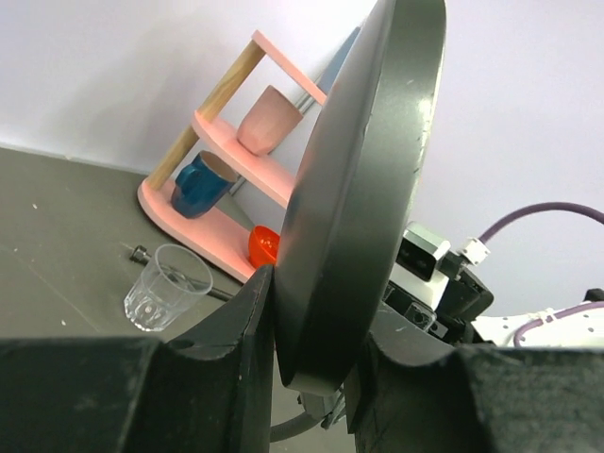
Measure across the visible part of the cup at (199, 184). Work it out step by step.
Actual span ~ 8.6 cm
Endpoints: (183, 168), (216, 202)
Span in the image = sqrt((216 - 183)**2 + (202 - 168)**2) = 47 px
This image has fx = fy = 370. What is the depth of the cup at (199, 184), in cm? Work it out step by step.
Depth = focal length * actual span / span in the image = 370 * 8.6 / 47 = 67.7 cm
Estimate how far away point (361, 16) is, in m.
0.909
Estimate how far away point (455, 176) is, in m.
0.843
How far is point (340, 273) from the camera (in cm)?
7.0
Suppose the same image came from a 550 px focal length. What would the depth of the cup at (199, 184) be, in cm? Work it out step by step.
Depth = focal length * actual span / span in the image = 550 * 8.6 / 47 = 100.6 cm
